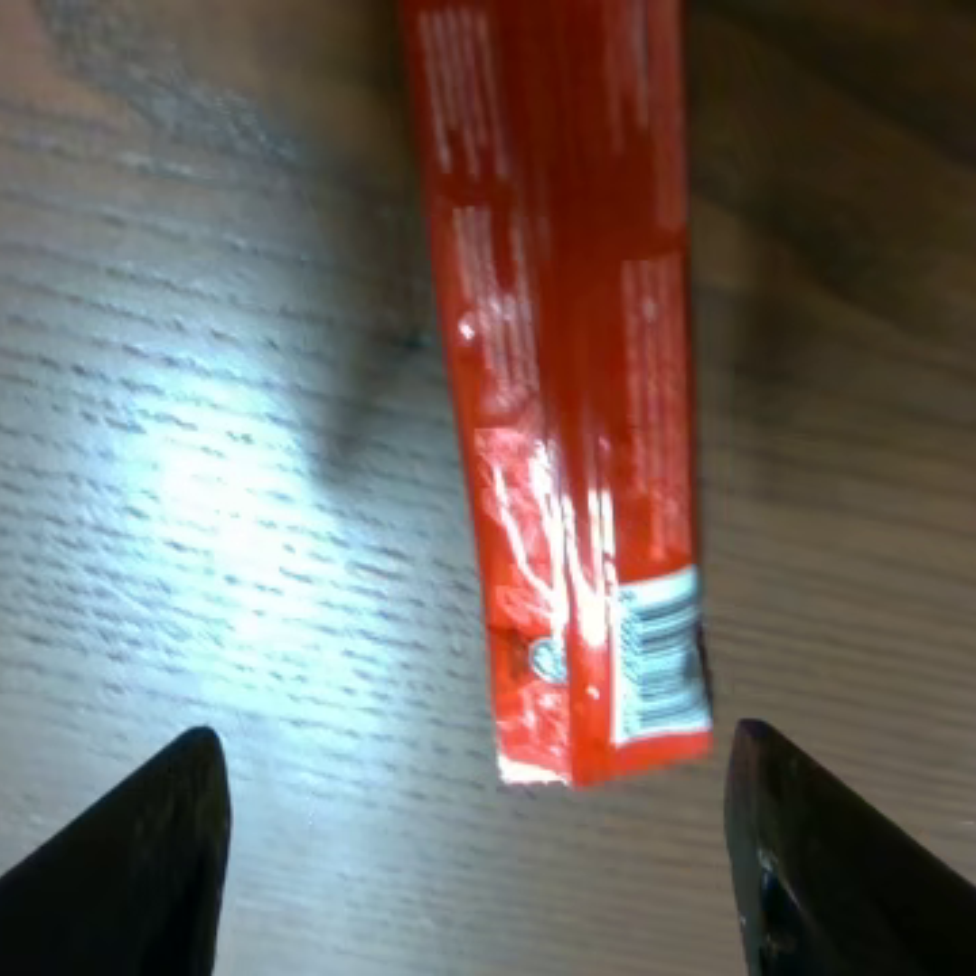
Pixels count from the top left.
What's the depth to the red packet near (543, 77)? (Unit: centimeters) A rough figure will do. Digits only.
9
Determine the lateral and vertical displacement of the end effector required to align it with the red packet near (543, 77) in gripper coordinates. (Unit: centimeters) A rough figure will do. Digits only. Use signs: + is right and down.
(1, -7)
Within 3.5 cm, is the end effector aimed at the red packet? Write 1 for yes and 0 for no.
0
